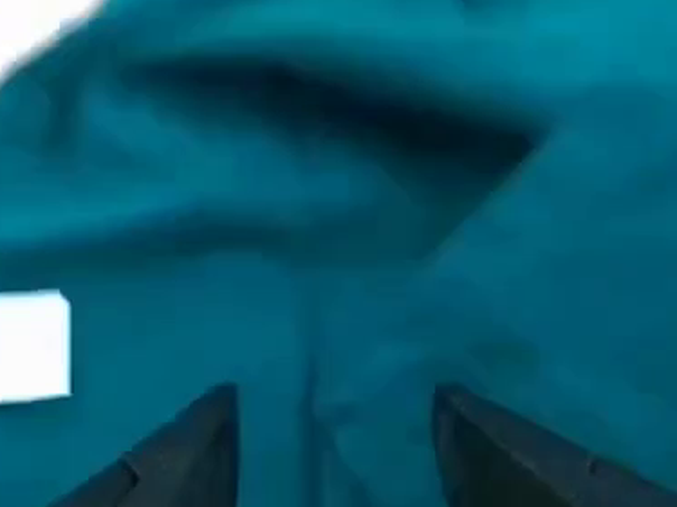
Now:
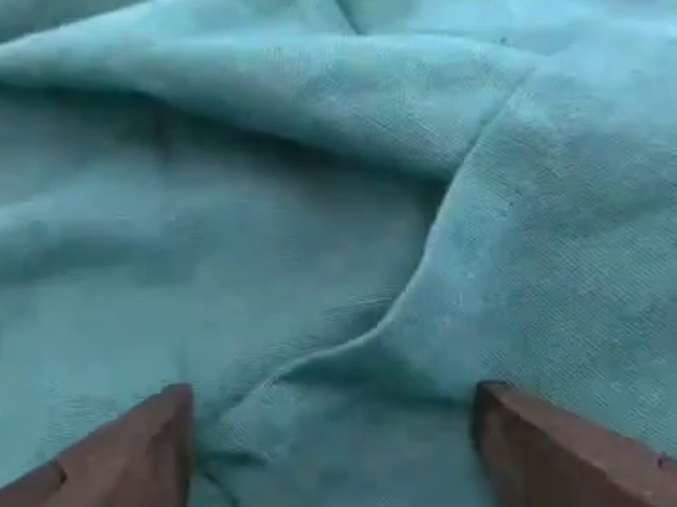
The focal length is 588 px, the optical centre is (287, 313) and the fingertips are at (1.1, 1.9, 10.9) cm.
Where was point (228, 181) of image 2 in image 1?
[353, 165]
